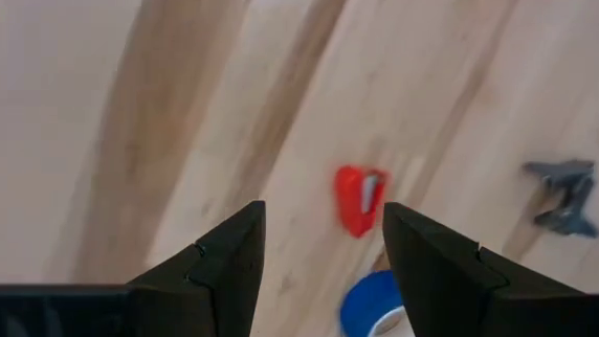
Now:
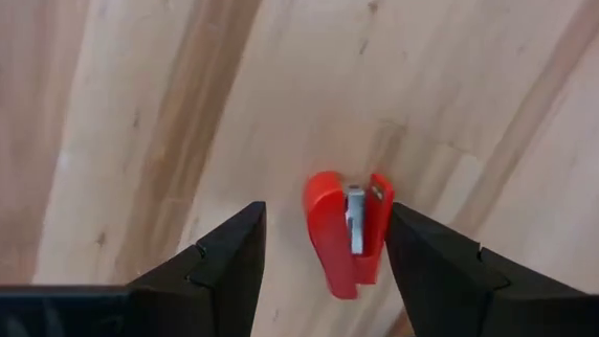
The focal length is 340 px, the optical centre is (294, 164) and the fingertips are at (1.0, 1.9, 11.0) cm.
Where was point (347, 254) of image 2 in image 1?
[358, 213]
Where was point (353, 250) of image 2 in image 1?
[362, 211]
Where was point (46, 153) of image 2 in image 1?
[182, 150]
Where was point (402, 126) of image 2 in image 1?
[384, 140]
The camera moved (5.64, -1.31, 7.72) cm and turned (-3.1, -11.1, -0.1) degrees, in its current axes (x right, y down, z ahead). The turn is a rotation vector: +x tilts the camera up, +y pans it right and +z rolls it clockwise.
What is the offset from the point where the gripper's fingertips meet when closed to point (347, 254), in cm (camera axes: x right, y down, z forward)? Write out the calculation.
Match in image 1: (358, 213)
Lens distortion: small
Without the rotation = (358, 213) rotated by (3.1, 11.1, 0.1) degrees = (429, 197)
Disparity in x = 429 - 347 = 82 px
Pixels from centre = 429 - 294 = 135 px
Depth = (focal length · move right - pixels from centre · move ahead) / disparity = (340 · 5.64 - 135 · 7.72) / 82 = (1917.6 - 1042.2) / 82 = 875.4 / 82 = 10.7 cm
Right of the camera = (x - centre x) · depth / focal length = (347 - 294) · 10.7 / 340 = 1.7 cm
Down from the camera = (y - centre y) · depth / focal length = (254 - 164) · 10.7 / 340 = 2.8 cm
From the fingertips = (right, down, depth) - fingertips = (1.7, 2.8, 10.7) - (1.0, 1.9, 11.0) = (0.7, 0.9, -0.3) cm
Between the fingers? yes
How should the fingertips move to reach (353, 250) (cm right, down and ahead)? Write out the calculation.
Match in image 1: (362, 211)
Lens distortion: small
Without the rotation = (362, 211) rotated by (3.1, 11.1, 0.1) degrees = (433, 195)
Disparity in x = 433 - 353 = 80 px
Pixels from centre = 433 - 294 = 139 px
Depth = (focal length · move right - pixels from centre · move ahead) / disparity = (340 · 5.64 - 139 · 7.72) / 80 = (1917.6 - 1073.08) / 80 = 844.52 / 80 = 10.6 cm
Right of the camera = (x - centre x) · depth / focal length = (353 - 294) · 10.6 / 340 = 1.8 cm
Down from the camera = (y - centre y) · depth / focal length = (250 - 164) · 10.6 / 340 = 2.7 cm
From the fingertips = (right, down, depth) - fingertips = (1.8, 2.7, 10.6) - (1.0, 1.9, 11.0) = (0.8, 0.8, -0.4) cm
Between the fingers? yes
